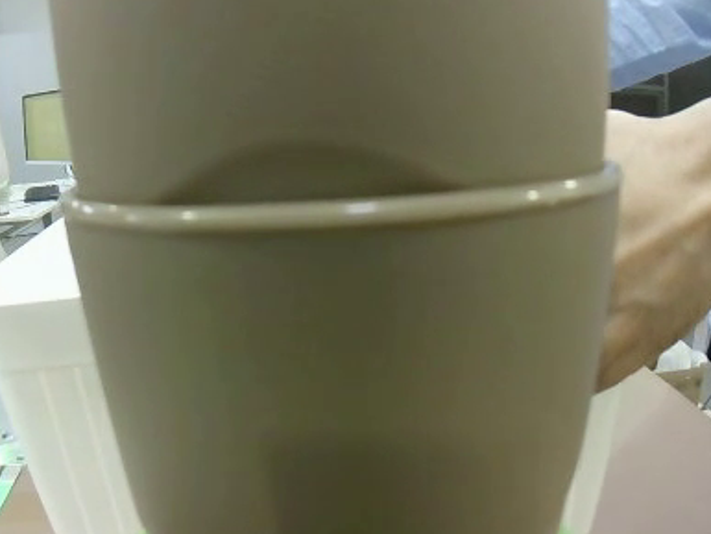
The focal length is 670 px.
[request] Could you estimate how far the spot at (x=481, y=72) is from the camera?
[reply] 6.6 centimeters
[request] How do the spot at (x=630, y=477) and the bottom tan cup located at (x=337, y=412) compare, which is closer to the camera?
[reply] The bottom tan cup located at (x=337, y=412)
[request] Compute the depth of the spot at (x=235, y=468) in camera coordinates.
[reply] 7.9 centimeters
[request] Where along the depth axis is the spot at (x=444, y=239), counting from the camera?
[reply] 6.8 centimeters
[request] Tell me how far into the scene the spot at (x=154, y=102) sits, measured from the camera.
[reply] 6.7 centimeters
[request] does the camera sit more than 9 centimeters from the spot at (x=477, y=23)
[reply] No
